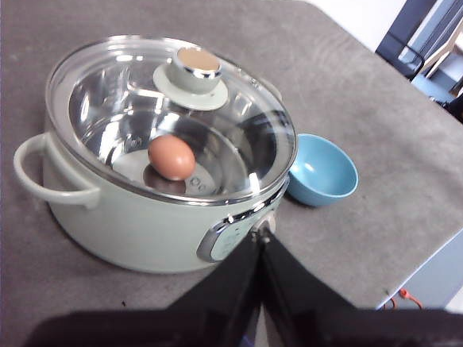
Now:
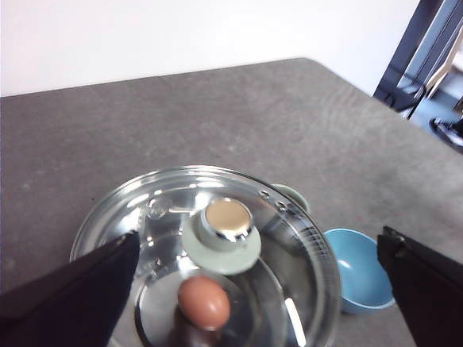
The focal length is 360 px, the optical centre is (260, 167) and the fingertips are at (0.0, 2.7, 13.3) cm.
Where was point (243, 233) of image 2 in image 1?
[210, 74]
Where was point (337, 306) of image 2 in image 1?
[290, 160]
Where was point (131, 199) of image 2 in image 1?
[114, 56]
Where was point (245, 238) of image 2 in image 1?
[212, 80]
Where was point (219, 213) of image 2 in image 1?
[190, 57]
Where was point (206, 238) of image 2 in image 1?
[177, 75]
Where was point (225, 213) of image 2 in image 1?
[195, 58]
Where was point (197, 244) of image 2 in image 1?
[170, 86]
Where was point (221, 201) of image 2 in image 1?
[194, 49]
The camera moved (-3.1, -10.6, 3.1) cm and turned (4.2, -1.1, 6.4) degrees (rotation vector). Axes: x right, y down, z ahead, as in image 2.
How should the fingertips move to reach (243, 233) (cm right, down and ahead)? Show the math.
Match in image 1: (210, 74)
Lens distortion: small
Corrected for the turn = (210, 74) rotated by (-4.2, 1.1, -6.4) degrees = (209, 107)
Parallax in y = 107 - 233 = -126 px
Pixels from centre = 107 - 167 = -60 px
Depth = (focal length · move down - pixels from centre · move ahead) / parallax = (360 · (-10.6) - (-60) · 3.1) / (-126) = (-3816 - (-186)) / (-126) = -3630 / (-126) = 28.8 cm
Right of the camera = (x - centre x) · depth / focal length = (243 - 260) · 28.8 / 360 = -1.4 cm
Down from the camera = (y - centre y) · depth / focal length = (233 - 167) · 28.8 / 360 = 5.3 cm
From the fingertips = (right, down, depth) - fingertips = (-1.4, 5.3, 28.8) - (0.0, 2.7, 13.3) = (-1.4, 2.6, 15.5) cm
Is that point where the fingertips would close? no
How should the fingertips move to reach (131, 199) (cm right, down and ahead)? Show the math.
Match in image 1: (114, 56)
Lens distortion: small
Corrected for the turn = (114, 56) rotated by (-4.2, 1.1, -6.4) degrees = (115, 101)
Parallax in y = 101 - 199 = -98 px
Pixels from centre = 101 - 167 = -66 px
Depth = (focal length · move down - pixels from centre · move ahead) / parallax = (360 · (-10.6) - (-66) · 3.1) / (-98) = (-3816 - (-204.6)) / (-98) = -3611.4 / (-98) = 36.9 cm
Right of the camera = (x - centre x) · depth / focal length = (131 - 260) · 36.9 / 360 = -13.2 cm
Down from the camera = (y - centre y) · depth / focal length = (199 - 167) · 36.9 / 360 = 3.3 cm
From the fingertips = (right, down, depth) - fingertips = (-13.2, 3.3, 36.9) - (0.0, 2.7, 13.3) = (-13.2, 0.6, 23.6) cm
Is that point where the fingertips would close? no
